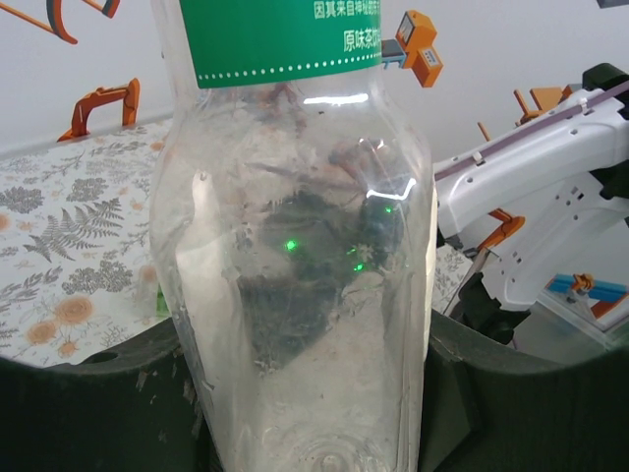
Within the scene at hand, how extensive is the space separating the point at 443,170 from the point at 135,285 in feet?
1.410

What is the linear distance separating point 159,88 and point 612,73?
0.806 meters

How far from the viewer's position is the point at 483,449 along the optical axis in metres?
0.062

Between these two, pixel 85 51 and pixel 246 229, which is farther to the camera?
pixel 85 51

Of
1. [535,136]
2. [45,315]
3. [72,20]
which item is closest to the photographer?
[535,136]

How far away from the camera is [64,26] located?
619 mm

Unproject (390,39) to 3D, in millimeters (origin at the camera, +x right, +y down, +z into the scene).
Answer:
(165, -406, 788)

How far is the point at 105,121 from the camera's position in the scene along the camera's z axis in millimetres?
781

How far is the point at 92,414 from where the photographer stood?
0.054 metres

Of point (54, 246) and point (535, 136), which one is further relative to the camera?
point (54, 246)

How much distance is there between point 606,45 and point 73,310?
858mm

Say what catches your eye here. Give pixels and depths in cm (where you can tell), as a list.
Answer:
- green label (265, 39): 5.6 cm
- clear bottle (295, 295)

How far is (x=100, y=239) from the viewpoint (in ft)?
1.878

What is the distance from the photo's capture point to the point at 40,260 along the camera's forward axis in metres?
0.520

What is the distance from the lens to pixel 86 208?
0.606 meters

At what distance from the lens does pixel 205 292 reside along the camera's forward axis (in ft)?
0.231

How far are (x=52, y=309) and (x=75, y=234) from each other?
0.132 meters

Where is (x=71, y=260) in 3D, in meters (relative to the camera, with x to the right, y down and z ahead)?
(-0.335, 0.032, 0.533)
